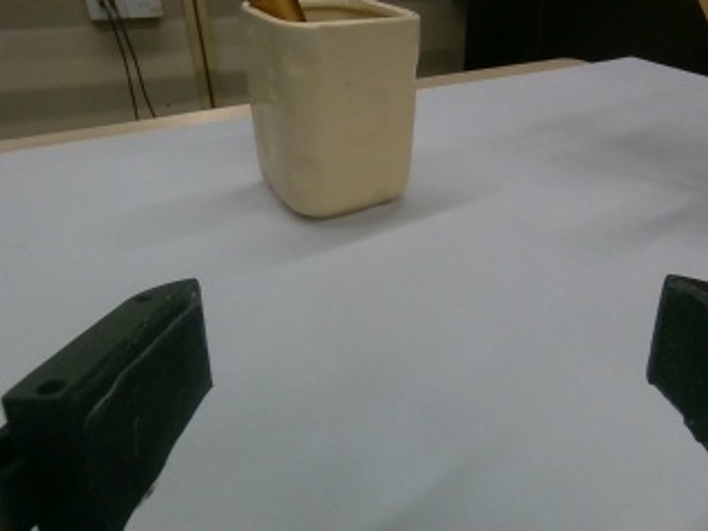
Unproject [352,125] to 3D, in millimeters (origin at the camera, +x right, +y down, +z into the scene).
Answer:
(0, -76, 259)

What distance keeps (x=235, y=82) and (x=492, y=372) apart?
150.4cm

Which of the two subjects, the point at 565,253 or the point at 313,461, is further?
the point at 565,253

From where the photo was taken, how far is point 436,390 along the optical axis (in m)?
0.188

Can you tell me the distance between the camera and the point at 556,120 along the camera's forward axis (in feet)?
1.434

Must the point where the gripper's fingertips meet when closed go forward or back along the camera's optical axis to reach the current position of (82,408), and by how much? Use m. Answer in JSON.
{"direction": "back", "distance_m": 0.056}

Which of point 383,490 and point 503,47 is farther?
point 503,47

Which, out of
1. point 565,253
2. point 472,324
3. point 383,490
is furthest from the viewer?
point 565,253

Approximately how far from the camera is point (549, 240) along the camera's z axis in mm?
275

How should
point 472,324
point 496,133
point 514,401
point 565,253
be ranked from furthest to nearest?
point 496,133 → point 565,253 → point 472,324 → point 514,401

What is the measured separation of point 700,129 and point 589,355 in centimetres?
35.0

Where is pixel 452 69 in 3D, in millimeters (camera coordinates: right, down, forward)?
(399, -793, 1918)

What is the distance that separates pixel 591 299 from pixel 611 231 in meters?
0.074

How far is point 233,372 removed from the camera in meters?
0.197

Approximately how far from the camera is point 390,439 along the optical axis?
0.560 ft

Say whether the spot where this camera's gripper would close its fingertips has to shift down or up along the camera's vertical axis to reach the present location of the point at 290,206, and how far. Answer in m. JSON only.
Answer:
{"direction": "up", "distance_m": 0.042}

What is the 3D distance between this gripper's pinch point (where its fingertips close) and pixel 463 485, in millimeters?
81

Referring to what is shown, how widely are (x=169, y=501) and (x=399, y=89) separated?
218 mm

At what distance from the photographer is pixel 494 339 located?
0.689ft

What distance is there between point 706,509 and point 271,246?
0.220 metres

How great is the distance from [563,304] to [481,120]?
0.843 ft

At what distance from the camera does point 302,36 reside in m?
0.225

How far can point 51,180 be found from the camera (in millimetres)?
336

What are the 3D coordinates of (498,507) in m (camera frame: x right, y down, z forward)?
(0.046, 0.077, 0.150)

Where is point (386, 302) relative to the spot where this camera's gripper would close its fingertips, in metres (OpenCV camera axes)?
(0.000, 0.010, 0.118)

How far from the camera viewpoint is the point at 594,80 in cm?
54.7

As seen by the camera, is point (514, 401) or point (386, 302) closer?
point (514, 401)
